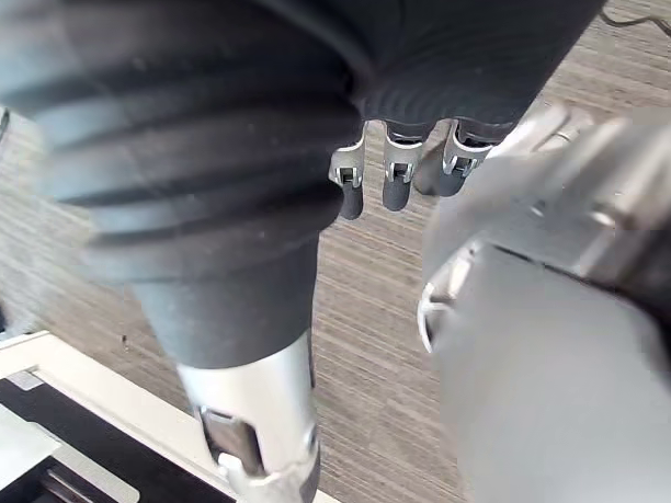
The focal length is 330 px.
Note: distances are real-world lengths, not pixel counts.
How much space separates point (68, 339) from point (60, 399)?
0.872ft

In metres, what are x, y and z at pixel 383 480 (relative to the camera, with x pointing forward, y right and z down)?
(0.740, 0.108, 0.518)

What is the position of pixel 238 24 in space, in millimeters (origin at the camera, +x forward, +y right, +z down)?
(39, -11, -26)

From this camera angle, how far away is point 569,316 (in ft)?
0.427

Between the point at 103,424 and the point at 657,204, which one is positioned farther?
the point at 103,424

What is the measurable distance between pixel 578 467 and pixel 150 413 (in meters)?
0.927

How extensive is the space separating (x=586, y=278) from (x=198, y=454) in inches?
32.45

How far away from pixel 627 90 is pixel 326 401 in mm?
776

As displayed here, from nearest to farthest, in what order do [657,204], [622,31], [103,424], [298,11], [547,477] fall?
[298,11], [547,477], [657,204], [622,31], [103,424]

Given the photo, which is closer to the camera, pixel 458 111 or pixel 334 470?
pixel 458 111

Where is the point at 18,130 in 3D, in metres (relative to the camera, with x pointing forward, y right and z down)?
(0.838, -0.822, -0.313)

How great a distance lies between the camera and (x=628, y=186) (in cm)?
16.2

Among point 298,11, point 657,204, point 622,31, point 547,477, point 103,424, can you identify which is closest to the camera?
point 298,11

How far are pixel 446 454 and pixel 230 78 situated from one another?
2.710 ft

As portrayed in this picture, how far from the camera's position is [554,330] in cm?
13.0

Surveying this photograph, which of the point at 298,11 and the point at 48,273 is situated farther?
the point at 48,273

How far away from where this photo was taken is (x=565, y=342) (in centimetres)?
12.4

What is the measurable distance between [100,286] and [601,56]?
3.745ft

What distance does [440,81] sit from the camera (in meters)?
0.074

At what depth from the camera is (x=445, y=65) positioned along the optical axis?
2.68 inches

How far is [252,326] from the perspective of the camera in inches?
1.96

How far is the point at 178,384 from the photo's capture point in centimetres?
84.3

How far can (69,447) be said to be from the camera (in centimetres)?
63.1
